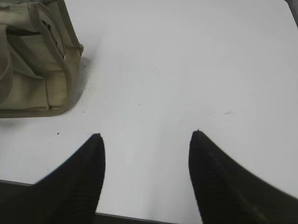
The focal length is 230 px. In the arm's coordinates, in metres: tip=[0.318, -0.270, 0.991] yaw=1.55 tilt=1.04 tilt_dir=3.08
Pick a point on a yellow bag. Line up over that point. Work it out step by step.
Yellow bag: at (37, 65)
Spot straight below the gripper: (134, 221)
Error right in the image ≈ -0.154 m
Error up in the image ≈ 0.207 m
Image right, in the arm's axes = (cos(yaw), sin(yaw)) = (cos(1.55), sin(1.55)) = (0.021, 1.000)
Image up, in the arm's axes = (-sin(yaw), cos(yaw)) = (-1.000, 0.021)
Move = error right · image right + error up · image up = -0.154 · (0.021, 1.000) + 0.207 · (-1.000, 0.021) = (-0.210, -0.150) m
Goal = tip + move = (0.318, -0.270) + (-0.210, -0.150) = (0.108, -0.420) m
Length of the move = √((-0.210)² + (-0.150)²) = 0.258 m
Already lined up (within 0.02 m)? 0.258 ≥ 0.02, so no
